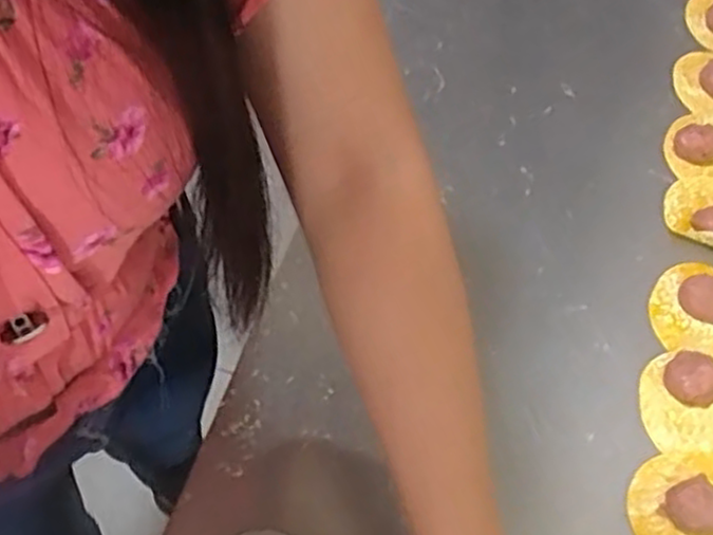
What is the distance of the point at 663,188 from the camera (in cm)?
60.8

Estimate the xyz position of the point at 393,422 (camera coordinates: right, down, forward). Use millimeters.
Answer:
(17, 71, 351)

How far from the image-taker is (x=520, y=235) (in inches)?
22.91

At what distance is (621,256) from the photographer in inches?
22.49

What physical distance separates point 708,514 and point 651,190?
255 millimetres

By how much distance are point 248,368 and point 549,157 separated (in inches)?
11.69

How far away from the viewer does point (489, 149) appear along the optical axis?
2.029ft

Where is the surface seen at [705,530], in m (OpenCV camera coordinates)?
(0.219, 0.165, 0.477)

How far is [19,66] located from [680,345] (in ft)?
1.556

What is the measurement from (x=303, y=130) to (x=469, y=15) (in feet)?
1.371

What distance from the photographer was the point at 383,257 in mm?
342

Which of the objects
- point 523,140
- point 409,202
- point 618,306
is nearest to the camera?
point 409,202

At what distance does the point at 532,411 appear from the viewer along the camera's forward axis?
52.0 centimetres

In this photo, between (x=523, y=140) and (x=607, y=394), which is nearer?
(x=607, y=394)

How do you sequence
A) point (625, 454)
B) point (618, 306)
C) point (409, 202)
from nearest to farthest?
point (409, 202)
point (625, 454)
point (618, 306)

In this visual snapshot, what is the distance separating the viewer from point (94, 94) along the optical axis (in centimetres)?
22.5

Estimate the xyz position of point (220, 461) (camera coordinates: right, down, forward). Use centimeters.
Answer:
(-8.5, 12.1, 48.5)

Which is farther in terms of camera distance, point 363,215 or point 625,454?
point 625,454

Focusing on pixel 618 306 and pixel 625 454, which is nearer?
pixel 625 454

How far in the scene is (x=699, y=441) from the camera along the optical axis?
1.663 feet

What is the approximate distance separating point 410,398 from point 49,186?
181mm

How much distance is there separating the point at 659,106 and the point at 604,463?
326 mm

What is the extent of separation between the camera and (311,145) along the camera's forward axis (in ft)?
1.090
